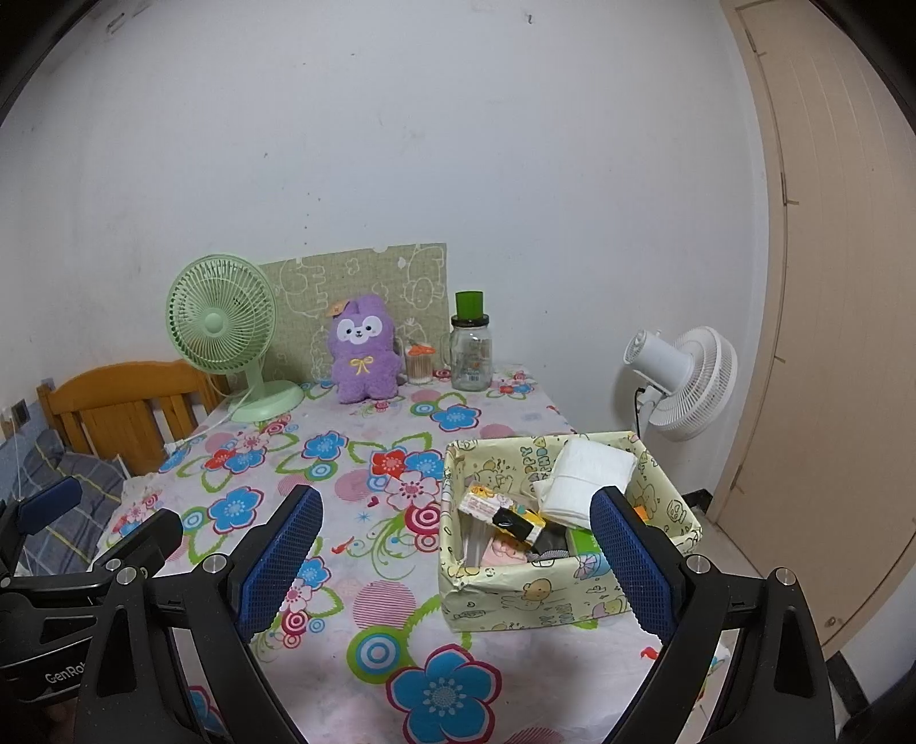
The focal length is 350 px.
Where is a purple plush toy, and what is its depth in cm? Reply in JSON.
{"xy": [360, 339], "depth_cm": 66.1}
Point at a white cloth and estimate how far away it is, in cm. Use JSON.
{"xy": [587, 466], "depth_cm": 28.7}
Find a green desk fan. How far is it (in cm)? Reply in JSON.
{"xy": [221, 308], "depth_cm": 48.1}
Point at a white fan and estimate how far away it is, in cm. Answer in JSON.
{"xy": [691, 373], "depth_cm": 67.6}
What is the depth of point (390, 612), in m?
0.267
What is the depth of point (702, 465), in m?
1.111
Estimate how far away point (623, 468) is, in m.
0.282
